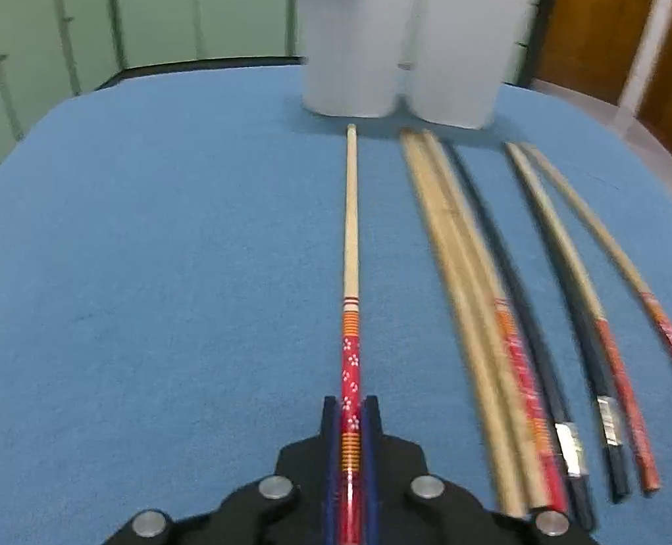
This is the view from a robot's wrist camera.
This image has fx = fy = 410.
Prompt: Work out how far the spot at pixel x=418, y=24 is from the spot at pixel x=361, y=93. Use cm. Reply in plain English.
Response: 6.3 cm

Prompt: Estimate the distance between the camera and the spot at pixel x=418, y=24. Use cm. Reply in plain English.
Response: I'd say 22.6 cm.

Prompt: How far is the spot at pixel x=239, y=500 from where the picture was taken, in cm? Reply in plain English.
Response: Its depth is about 6.9 cm.

Prompt: How far back from the lens is the spot at pixel x=361, y=93, in cm? Reply in plain English.
Response: Estimated at 25.8 cm.

